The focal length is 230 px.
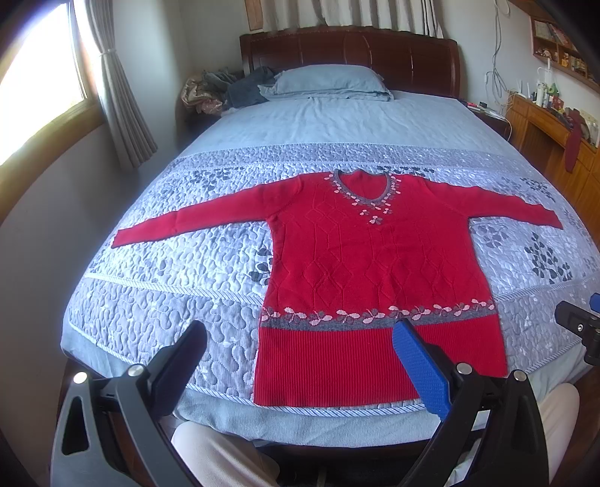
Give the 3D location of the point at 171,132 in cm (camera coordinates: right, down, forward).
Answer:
(-100.4, -97.0, 142.0)

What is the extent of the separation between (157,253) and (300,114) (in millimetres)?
968

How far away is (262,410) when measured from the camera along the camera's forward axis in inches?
10.32

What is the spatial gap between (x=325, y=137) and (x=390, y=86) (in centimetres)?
118.8

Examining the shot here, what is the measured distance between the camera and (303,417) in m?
0.253

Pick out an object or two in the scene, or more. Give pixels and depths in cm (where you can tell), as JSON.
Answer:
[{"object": "quilted bedspread", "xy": [180, 285], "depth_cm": 38.3}, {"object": "headboard", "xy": [353, 49]}, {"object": "blue pillow", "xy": [330, 81], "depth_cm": 114.6}]

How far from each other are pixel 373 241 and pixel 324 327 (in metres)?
0.200

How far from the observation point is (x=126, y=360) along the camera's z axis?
0.289 metres

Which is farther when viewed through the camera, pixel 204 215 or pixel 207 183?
pixel 207 183

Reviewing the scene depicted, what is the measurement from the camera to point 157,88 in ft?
3.693

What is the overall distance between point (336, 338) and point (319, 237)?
210 mm

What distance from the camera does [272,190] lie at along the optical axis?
581 millimetres

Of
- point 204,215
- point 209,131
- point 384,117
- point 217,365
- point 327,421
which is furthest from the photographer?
point 209,131

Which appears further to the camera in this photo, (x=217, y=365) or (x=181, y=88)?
(x=181, y=88)

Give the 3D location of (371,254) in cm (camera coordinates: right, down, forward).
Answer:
(13.0, 0.0, 40.5)

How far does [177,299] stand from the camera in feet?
1.186

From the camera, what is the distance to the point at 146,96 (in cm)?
105.3

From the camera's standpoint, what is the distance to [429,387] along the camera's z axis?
71 mm
